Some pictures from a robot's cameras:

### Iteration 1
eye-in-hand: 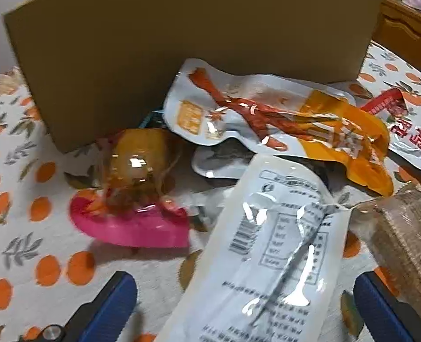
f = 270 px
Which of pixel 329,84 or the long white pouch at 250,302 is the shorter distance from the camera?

the long white pouch at 250,302

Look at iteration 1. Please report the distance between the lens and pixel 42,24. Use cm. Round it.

12 centimetres

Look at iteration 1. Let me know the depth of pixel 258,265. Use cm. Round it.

11 centimetres


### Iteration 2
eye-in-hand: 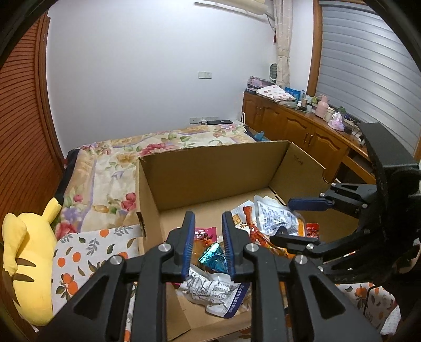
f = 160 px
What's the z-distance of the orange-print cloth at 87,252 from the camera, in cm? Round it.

20 centimetres

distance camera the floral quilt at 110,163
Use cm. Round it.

88 centimetres

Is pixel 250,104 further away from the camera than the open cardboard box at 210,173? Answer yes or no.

yes

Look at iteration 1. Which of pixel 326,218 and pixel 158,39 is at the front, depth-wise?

pixel 326,218

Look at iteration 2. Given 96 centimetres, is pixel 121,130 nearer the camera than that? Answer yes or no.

no

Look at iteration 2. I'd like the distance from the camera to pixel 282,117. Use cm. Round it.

165 centimetres

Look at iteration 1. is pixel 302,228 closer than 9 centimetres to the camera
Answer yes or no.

no

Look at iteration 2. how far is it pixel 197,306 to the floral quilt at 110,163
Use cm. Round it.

96 centimetres

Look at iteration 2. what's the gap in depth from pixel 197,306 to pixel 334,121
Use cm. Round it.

94 centimetres

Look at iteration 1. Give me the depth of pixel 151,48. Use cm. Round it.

17 centimetres

